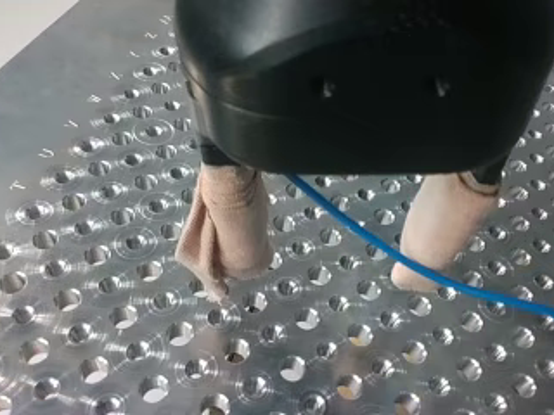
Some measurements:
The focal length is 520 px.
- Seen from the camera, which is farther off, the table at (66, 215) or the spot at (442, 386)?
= table at (66, 215)
